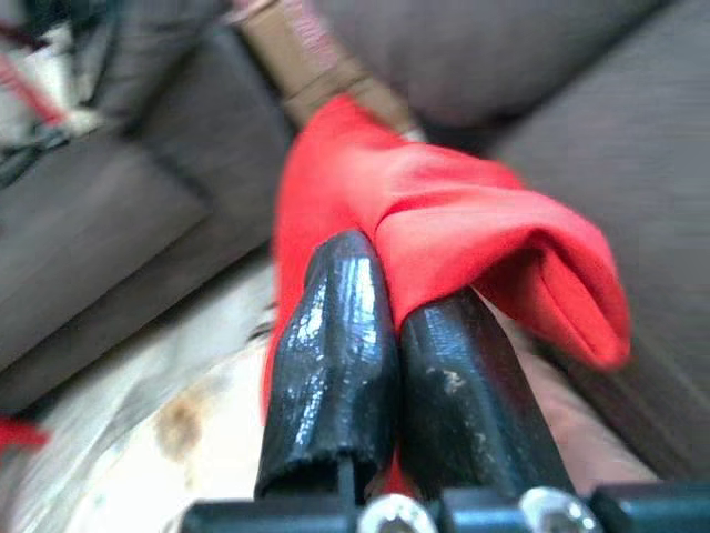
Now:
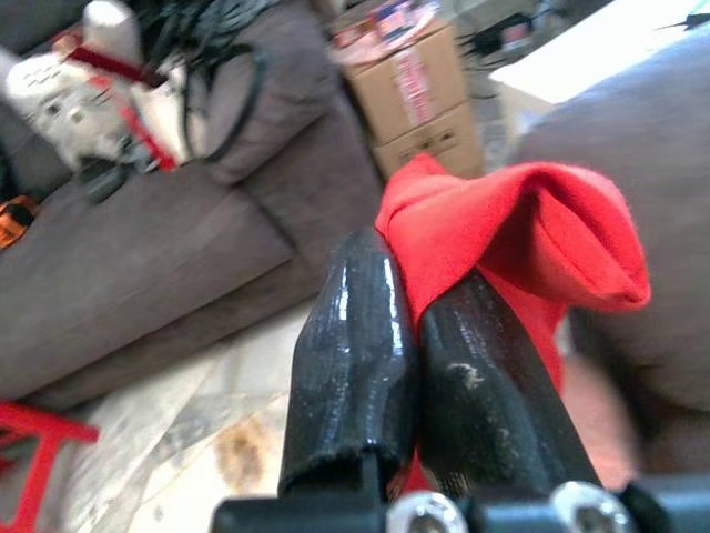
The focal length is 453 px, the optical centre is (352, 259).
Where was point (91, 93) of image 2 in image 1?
out of view
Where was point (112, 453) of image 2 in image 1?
[60, 452]
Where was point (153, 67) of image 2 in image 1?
[38, 29]
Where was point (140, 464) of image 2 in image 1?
[85, 457]
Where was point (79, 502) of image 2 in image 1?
[27, 504]
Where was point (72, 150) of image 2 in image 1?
out of view
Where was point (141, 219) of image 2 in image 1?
[44, 187]
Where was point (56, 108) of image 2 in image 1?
out of view
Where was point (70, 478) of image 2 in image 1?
[20, 484]
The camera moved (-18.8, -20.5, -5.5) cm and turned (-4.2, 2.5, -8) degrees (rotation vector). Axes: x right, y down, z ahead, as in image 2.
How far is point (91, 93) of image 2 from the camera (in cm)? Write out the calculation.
In image 1: out of view, so can't triangulate
Depth ≈ 94.8 cm
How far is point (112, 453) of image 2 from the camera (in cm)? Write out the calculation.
In image 1: (60, 452)
Lens distortion: small
Corrected for the turn = (60, 452) rotated by (4.2, -2.5, 8) degrees = (17, 376)
Parallax in x = 17 − 112 = -95 px
Pixels from centre = 17 − 352 = -335 px
Depth = (focal length × move right − pixels from centre × move ahead) / parallax = (453 × (-18.8) − (-335) × (-5.5)) / (-95) = (-8516.4 − 1842.5) / (-95) = -10358.9 / (-95) = 109.0 cm
